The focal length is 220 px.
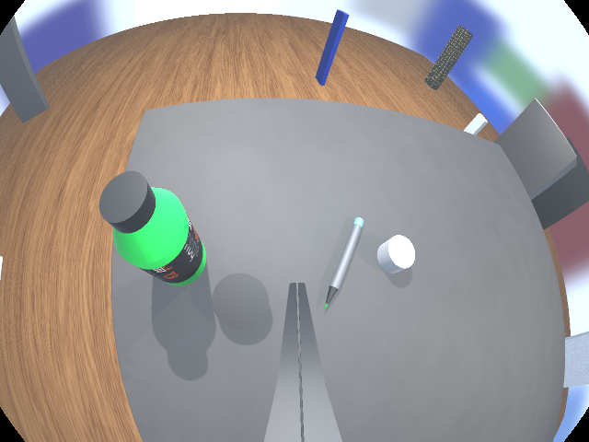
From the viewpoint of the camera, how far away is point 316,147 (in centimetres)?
27.1

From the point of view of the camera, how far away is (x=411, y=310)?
7.83 inches

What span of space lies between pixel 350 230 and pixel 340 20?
1586mm

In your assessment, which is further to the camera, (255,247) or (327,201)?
(327,201)

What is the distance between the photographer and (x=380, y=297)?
0.20m

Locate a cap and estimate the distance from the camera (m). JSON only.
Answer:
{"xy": [240, 301], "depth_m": 0.157}

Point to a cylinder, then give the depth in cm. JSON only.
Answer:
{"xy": [396, 254], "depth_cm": 19.7}

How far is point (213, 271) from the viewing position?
18.1cm

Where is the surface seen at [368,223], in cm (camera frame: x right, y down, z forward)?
(8.4, 0.3, 23.5)

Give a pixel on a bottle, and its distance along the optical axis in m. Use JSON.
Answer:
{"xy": [152, 229], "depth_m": 0.097}

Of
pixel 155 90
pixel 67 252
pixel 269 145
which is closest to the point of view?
pixel 269 145

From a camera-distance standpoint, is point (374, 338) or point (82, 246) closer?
point (374, 338)

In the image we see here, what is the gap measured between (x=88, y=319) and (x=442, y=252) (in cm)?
114.6

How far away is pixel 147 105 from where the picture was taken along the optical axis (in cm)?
108.1

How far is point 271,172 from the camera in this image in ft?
0.78

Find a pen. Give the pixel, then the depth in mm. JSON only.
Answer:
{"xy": [344, 260], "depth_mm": 200}

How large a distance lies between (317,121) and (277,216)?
173 millimetres

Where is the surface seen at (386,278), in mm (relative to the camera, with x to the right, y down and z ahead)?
(98, 61, 210)

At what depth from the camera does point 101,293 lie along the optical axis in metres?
0.60

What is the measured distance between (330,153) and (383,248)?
13.9 centimetres

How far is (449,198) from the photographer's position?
0.960 ft
